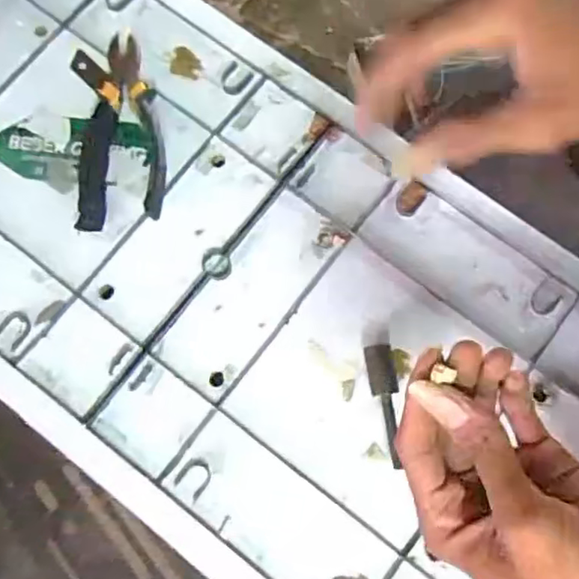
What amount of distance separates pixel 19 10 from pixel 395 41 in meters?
0.37

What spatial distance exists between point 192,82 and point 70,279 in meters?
0.18

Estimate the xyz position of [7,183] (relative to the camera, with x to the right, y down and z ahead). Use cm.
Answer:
(-21.6, -8.1, 46.4)

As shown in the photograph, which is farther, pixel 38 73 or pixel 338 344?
pixel 38 73

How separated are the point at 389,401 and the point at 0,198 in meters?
0.33

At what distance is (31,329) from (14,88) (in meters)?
0.20

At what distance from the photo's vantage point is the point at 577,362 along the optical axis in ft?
1.39

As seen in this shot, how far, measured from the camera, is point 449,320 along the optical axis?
1.438 ft

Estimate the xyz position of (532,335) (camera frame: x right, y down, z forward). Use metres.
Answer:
(0.177, 0.034, 0.430)

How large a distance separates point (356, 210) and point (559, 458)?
0.24 metres

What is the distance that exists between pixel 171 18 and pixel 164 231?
184 mm

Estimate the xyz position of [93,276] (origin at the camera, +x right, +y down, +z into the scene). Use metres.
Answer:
(-0.146, -0.010, 0.450)

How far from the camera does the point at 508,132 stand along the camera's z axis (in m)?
0.27

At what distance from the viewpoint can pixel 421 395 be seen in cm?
24.7

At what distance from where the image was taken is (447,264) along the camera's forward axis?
44.7 centimetres

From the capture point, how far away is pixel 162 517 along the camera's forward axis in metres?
0.41

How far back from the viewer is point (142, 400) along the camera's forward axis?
0.43 meters

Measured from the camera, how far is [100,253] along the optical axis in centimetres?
45.2

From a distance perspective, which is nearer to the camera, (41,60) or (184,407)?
(184,407)

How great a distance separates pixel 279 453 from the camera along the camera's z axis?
421mm
